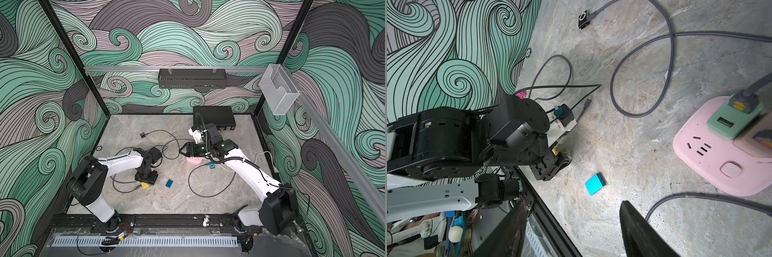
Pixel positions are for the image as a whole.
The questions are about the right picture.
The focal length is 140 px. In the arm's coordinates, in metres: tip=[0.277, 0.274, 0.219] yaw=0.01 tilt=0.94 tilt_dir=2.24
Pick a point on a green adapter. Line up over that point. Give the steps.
Green adapter: at (732, 120)
Spot straight below the gripper: (648, 181)
Gap right in the image ~ 0.103 m
Gap up in the image ~ 0.069 m
Image right, in the arm's axes = (cos(yaw), sin(yaw)) = (cos(0.01), sin(0.01)) = (1.000, 0.010)
Image up, in the arm's axes = (-sin(yaw), cos(yaw)) = (-0.010, 1.000)
Move = gap right * image right + gap up * image up = 0.103 * (1.000, 0.010) + 0.069 * (-0.010, 1.000) = (0.102, 0.070) m
Target = tip + move = (0.277, 0.274) + (0.102, 0.070) = (0.379, 0.344) m
Length of the move = sqrt(0.102**2 + 0.070**2) = 0.124 m
Lined up already (within 0.02 m)? 0.124 >= 0.02, so no
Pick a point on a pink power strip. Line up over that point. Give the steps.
Pink power strip: at (716, 169)
Spot straight below the gripper: (648, 181)
Gap right in the image ~ 0.087 m
Gap up in the image ~ 0.021 m
Image right, in the arm's axes = (cos(yaw), sin(yaw)) = (cos(0.01), sin(0.01)) = (1.000, 0.010)
Image up, in the arm's axes = (-sin(yaw), cos(yaw)) = (-0.010, 1.000)
Move = gap right * image right + gap up * image up = 0.087 * (1.000, 0.010) + 0.021 * (-0.010, 1.000) = (0.087, 0.022) m
Target = tip + move = (0.277, 0.274) + (0.087, 0.022) = (0.364, 0.296) m
Length of the move = sqrt(0.087**2 + 0.022**2) = 0.090 m
Lined up already (within 0.02 m)? 0.090 >= 0.02, so no
